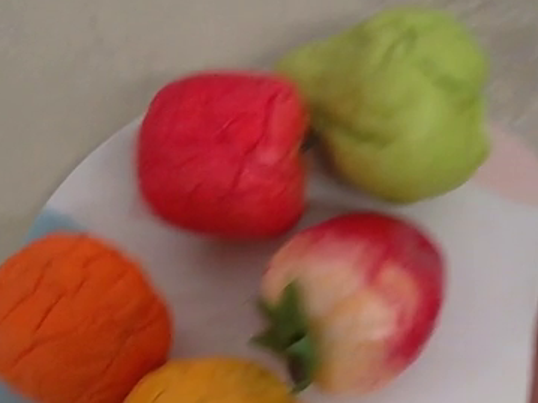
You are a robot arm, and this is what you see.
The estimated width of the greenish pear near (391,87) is 63 millimeters.
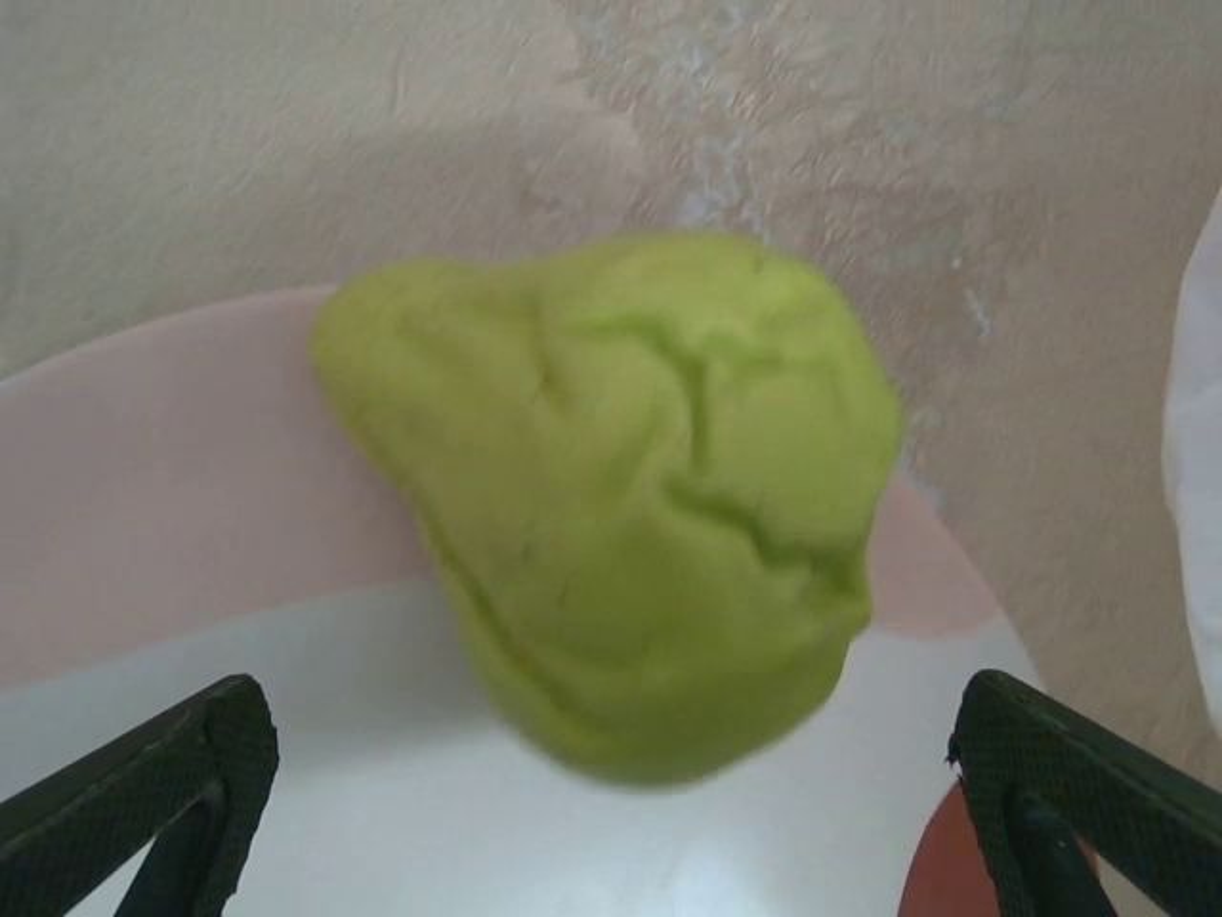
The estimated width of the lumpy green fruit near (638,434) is 59 millimeters.
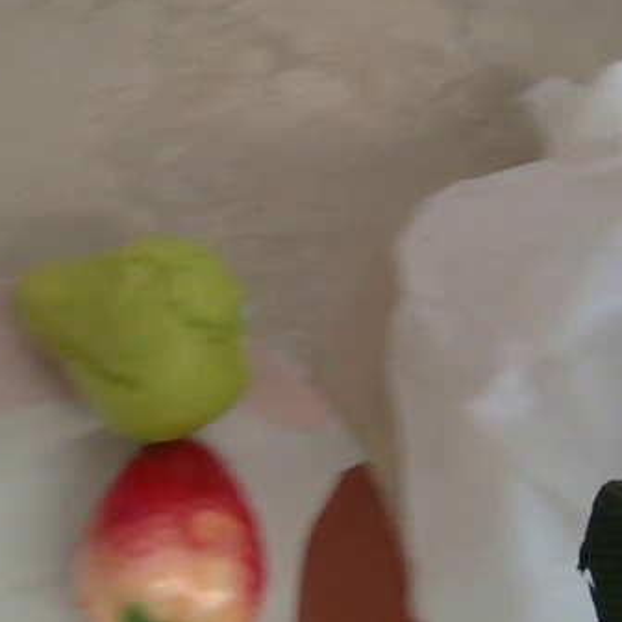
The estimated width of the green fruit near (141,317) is 60 millimeters.
